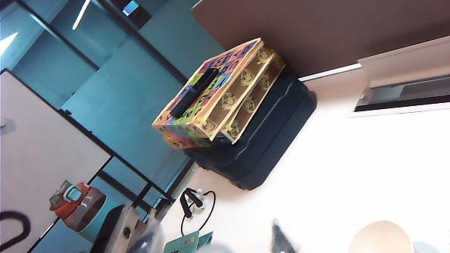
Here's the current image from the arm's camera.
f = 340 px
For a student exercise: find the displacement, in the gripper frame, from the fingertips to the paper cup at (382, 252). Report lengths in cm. For the jaws to reach the paper cup at (382, 252), they need to travel 15.8cm right, 27.1cm down and 18.0cm forward.
